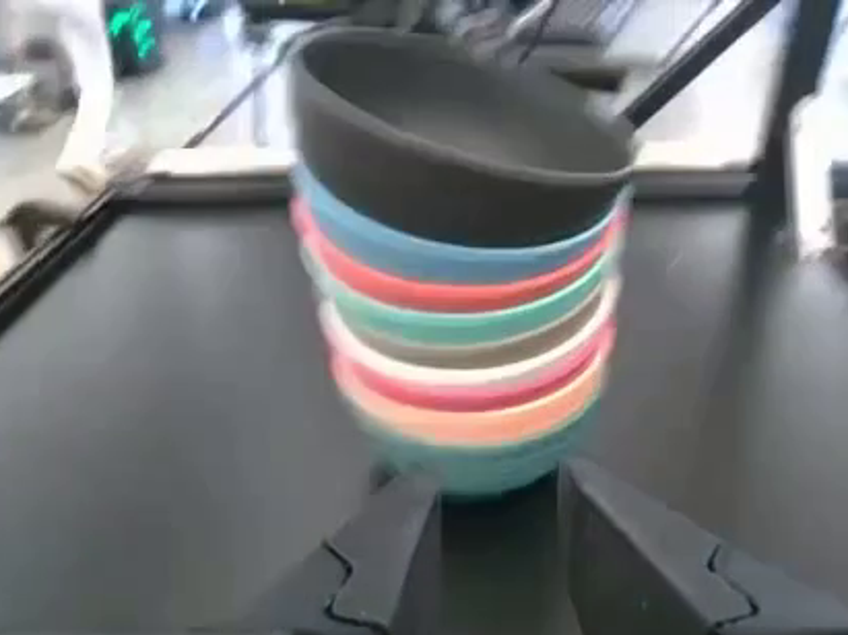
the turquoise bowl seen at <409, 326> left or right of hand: Left.
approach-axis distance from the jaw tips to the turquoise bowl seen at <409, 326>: 18.6 centimeters.
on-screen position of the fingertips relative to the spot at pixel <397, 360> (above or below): Below.
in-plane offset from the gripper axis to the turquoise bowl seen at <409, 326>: Left 2.4 centimeters and down 2.3 centimeters.
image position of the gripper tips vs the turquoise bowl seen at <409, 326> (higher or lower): Lower.
